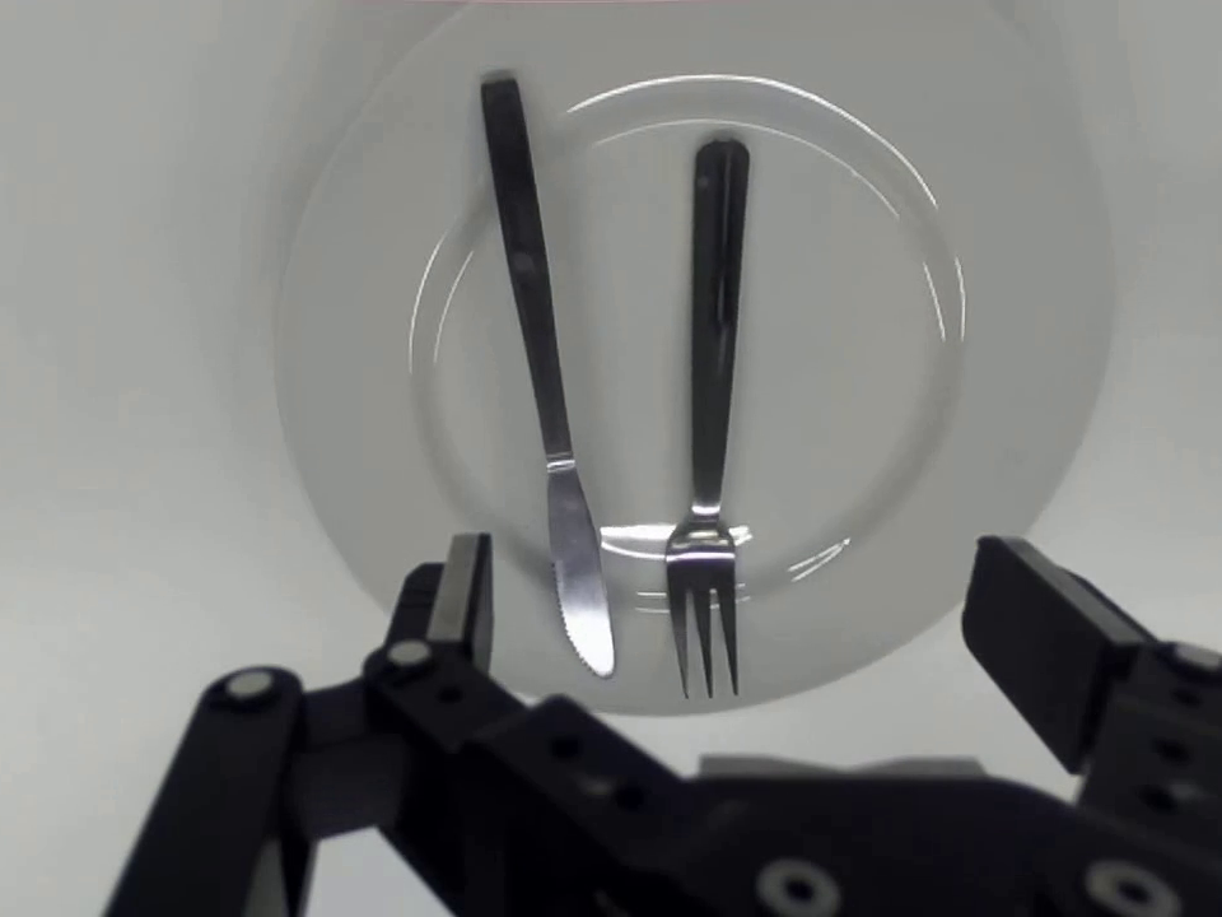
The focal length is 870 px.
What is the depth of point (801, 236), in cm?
27.3
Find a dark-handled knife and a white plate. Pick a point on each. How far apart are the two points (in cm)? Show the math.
Dark-handled knife: at (526, 255), depth ~ 25.4 cm
White plate: at (847, 395), depth ~ 29.7 cm
Difference across the image ~ 11.4 cm
Depth difference = 29.7 - 25.4 = 4.3 cm
Distance = sqrt(difference across the image**2 + depth difference**2) = sqrt(11.4**2 + 4.3**2) = 12.2 cm
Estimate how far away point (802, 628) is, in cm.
32.7
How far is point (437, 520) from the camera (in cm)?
29.8
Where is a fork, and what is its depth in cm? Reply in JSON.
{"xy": [716, 280], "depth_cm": 27.4}
